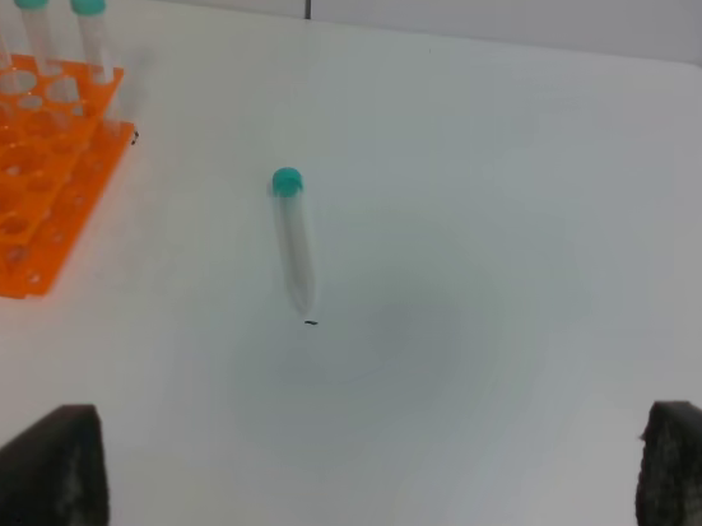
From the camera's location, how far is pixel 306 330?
1.542 feet

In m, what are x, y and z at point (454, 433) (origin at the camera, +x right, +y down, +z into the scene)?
(0.057, 0.095, 0.432)

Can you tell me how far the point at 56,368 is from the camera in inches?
17.37

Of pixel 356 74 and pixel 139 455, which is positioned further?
pixel 356 74

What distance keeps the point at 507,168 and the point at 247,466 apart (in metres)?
0.30

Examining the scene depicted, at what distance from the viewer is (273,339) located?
464mm

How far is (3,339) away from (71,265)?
6.3 centimetres

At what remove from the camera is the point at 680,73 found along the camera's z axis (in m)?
0.68

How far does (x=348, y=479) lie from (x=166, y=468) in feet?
0.31

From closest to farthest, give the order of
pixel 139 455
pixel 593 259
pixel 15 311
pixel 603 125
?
pixel 139 455 < pixel 15 311 < pixel 593 259 < pixel 603 125

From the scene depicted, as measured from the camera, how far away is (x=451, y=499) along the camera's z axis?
0.41 metres

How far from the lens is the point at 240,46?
25.82 inches

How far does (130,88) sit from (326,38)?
174 millimetres

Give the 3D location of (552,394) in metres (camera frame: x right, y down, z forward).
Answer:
(0.117, 0.076, 0.453)

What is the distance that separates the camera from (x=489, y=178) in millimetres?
570

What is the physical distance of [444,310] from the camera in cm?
48.8

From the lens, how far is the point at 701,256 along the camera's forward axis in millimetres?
535

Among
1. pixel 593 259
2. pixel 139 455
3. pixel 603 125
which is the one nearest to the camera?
pixel 139 455

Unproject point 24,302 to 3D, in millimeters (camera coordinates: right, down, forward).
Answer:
(-195, 24, 469)

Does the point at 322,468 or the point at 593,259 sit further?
the point at 593,259

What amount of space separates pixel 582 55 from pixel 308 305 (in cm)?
36.9

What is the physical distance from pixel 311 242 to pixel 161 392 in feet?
0.47

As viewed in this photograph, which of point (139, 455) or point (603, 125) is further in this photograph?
point (603, 125)
